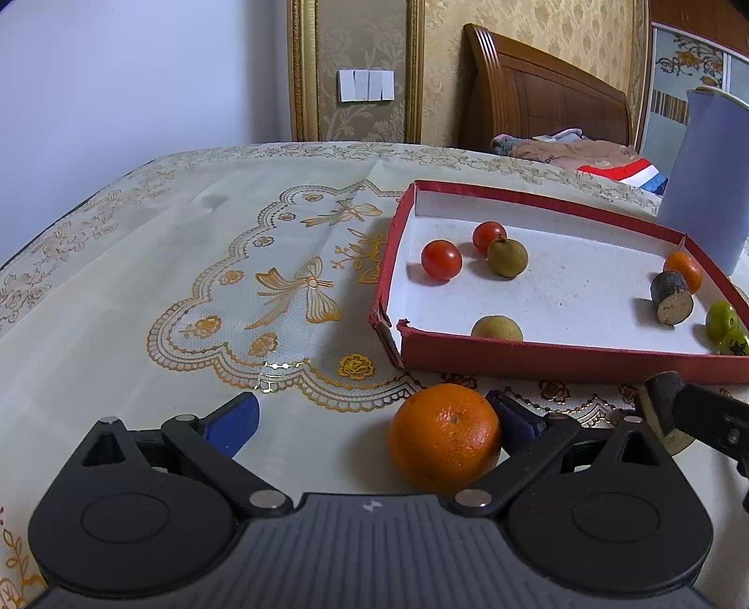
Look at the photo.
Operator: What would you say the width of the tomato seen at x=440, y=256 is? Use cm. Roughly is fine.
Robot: Maybe 3 centimetres.
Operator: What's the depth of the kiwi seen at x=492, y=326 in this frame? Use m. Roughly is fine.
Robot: Roughly 0.16 metres.
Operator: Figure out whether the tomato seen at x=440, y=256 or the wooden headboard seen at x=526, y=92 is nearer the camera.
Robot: It looks like the tomato is nearer.
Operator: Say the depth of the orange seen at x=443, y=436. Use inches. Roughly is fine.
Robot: It's about 4 inches away.
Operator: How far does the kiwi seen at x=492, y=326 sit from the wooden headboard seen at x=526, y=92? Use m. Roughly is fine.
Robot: Just about 1.36 metres.
